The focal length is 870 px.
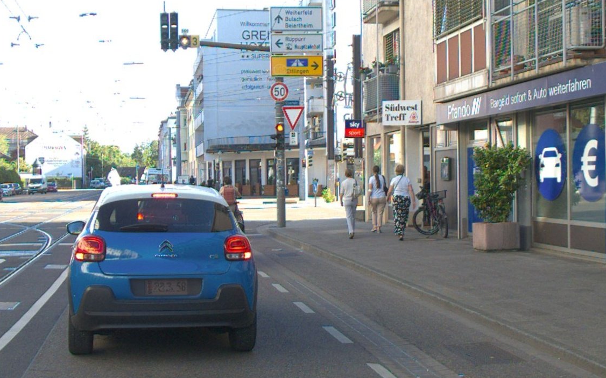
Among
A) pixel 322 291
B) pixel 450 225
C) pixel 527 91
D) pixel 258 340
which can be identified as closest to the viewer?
pixel 258 340

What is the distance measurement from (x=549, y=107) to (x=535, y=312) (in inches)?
300

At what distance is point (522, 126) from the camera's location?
647 inches

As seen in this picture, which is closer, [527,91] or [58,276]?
[58,276]

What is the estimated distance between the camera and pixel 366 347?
8.28 m

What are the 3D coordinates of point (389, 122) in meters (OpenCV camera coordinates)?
(2.22, -1.63, 22.45)

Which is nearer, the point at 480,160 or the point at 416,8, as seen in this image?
the point at 480,160

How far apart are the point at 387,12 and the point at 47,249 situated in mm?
10978

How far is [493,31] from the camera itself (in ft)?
53.4

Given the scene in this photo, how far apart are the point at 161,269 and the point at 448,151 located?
561 inches

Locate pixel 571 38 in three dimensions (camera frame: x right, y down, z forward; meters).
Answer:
(4.12, -2.21, 13.49)

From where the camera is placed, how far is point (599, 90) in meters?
12.8

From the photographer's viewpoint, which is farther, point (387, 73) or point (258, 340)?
point (387, 73)

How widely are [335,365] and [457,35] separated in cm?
1204

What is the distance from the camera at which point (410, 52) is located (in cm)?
2322

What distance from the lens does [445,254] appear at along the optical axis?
1585 cm

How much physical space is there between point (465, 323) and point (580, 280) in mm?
2782

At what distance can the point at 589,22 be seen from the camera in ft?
44.1

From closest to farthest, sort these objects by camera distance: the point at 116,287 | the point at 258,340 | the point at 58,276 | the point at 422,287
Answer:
the point at 116,287 < the point at 258,340 < the point at 422,287 < the point at 58,276

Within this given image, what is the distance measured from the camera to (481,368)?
7307mm

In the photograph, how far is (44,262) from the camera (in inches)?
653

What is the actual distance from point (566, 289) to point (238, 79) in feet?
225

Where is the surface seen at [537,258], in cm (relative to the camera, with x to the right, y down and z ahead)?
(385, 109, 1442)
